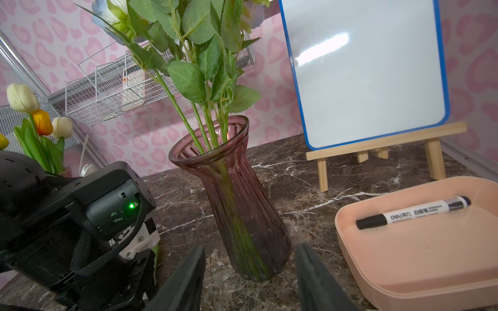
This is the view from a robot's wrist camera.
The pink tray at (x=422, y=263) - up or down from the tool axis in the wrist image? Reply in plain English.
Should be down.
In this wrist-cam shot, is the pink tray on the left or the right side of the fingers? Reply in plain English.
Easy: right.
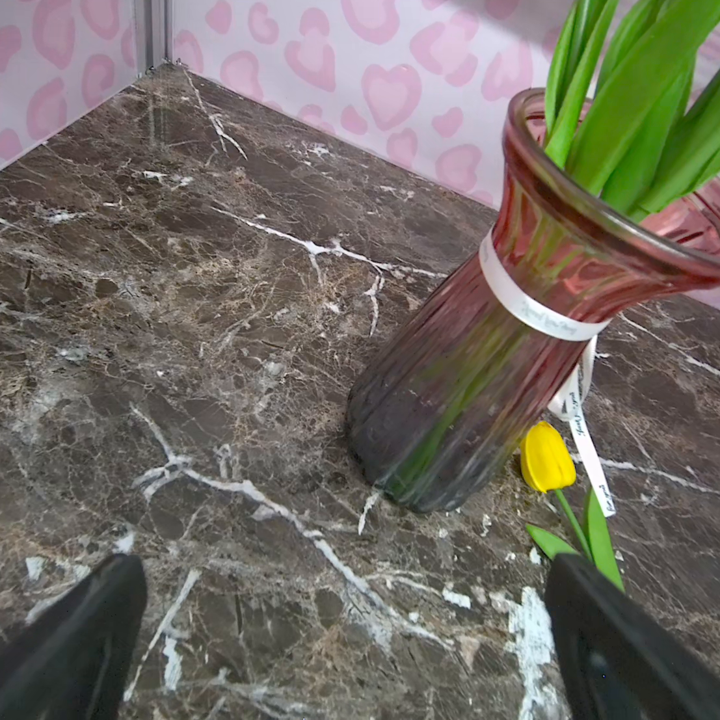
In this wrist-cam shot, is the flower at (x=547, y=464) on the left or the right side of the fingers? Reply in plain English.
Easy: right.
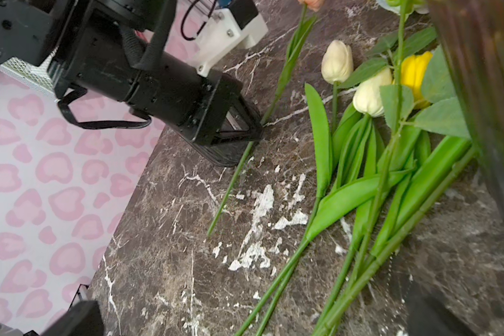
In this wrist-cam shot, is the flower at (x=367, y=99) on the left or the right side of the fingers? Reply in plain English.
Easy: right.
